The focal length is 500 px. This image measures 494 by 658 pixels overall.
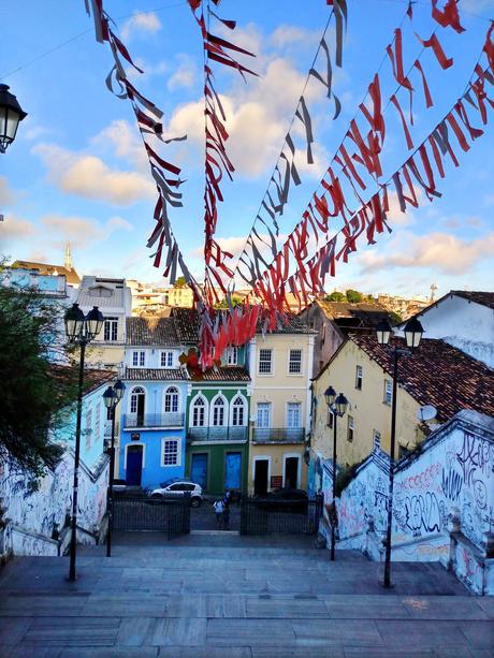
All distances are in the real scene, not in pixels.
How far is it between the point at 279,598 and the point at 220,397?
20447mm

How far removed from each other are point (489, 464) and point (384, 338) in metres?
2.84

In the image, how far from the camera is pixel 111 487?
487 inches

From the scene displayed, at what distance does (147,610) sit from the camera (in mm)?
5734

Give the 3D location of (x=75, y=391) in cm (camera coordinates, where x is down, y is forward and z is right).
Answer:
(87, 697, -240)

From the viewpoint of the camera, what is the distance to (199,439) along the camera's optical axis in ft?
86.1

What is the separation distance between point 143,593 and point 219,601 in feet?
3.97

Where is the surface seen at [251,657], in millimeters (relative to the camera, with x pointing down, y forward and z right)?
(3191, 4832, 47)

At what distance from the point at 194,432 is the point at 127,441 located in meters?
3.48

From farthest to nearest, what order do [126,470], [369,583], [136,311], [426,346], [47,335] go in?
[136,311]
[126,470]
[426,346]
[369,583]
[47,335]

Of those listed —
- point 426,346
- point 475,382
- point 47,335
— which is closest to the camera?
point 47,335

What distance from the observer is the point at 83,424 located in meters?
12.4

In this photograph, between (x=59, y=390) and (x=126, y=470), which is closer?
(x=59, y=390)

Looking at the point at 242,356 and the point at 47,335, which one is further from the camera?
the point at 242,356

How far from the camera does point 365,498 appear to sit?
1297 centimetres

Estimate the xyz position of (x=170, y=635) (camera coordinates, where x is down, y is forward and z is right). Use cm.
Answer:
(318, 515, -79)

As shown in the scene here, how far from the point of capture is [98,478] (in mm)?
14984

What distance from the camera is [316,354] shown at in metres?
30.5

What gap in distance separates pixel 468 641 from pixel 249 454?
2204 centimetres

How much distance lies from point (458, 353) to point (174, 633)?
53.4 feet

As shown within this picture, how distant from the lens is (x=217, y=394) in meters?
26.6

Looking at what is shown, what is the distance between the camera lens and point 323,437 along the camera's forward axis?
71.4 ft

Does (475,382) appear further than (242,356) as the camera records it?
No
